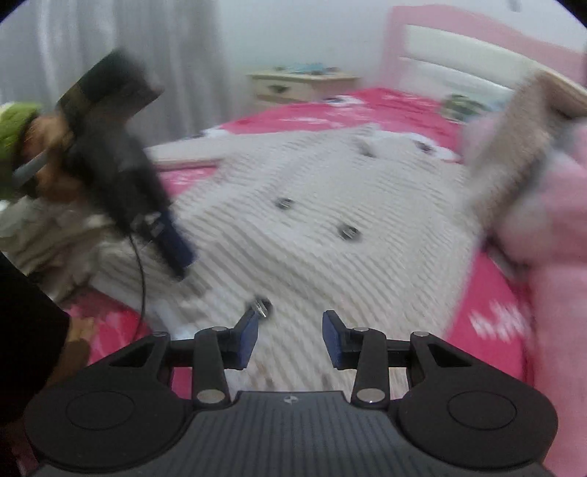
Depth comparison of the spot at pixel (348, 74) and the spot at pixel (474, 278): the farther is the spot at pixel (348, 74).
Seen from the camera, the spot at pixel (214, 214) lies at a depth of 36.5 centimeters.
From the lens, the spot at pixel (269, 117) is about 77.7 centimeters away.
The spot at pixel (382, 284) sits 27.7 centimeters from the camera.
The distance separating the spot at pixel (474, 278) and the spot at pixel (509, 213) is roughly 11.0 centimeters.
